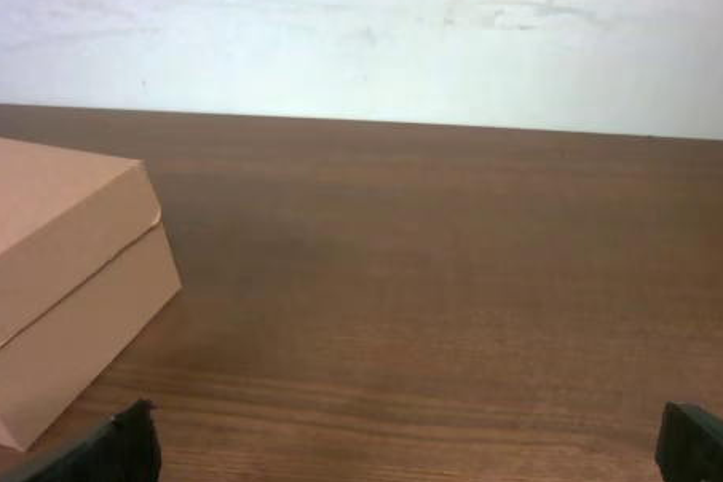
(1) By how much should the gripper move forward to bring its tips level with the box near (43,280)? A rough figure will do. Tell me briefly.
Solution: Estimated 148 mm.
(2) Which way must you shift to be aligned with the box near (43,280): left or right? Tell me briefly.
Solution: left
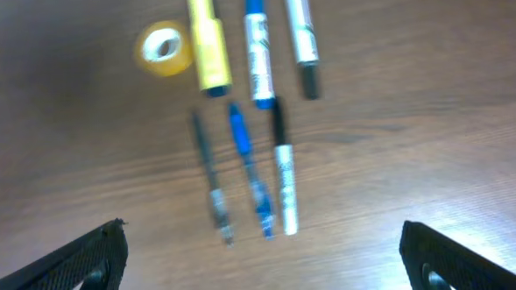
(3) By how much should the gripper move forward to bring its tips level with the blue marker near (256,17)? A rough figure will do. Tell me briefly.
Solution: Estimated 251 mm.
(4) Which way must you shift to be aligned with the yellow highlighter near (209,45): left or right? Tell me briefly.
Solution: left
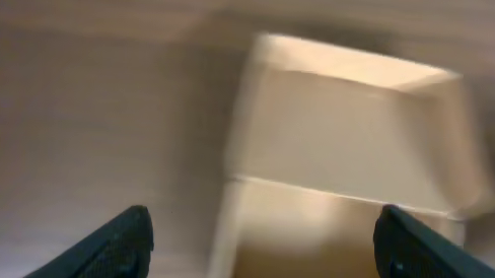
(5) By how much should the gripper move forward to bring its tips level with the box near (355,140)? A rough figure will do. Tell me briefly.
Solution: Estimated 192 mm.
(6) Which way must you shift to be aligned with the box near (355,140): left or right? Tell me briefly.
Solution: right
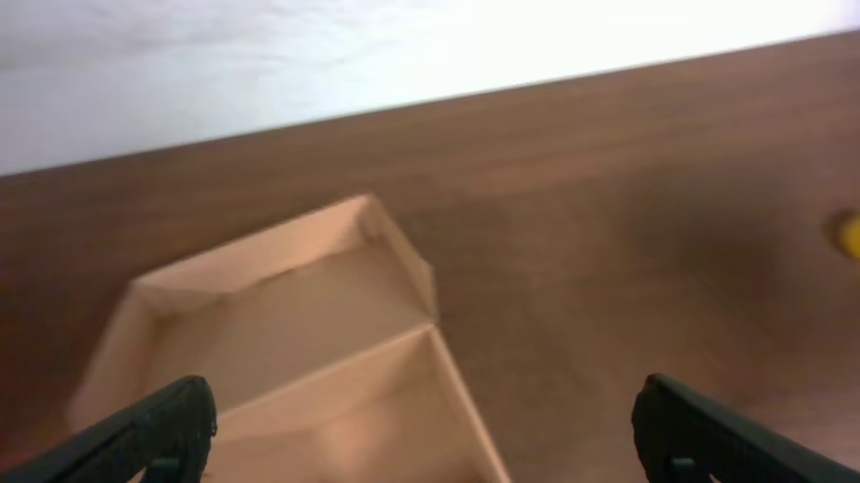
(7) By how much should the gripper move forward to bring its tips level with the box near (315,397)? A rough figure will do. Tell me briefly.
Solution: Estimated 149 mm.
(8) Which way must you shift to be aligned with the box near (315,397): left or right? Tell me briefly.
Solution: left
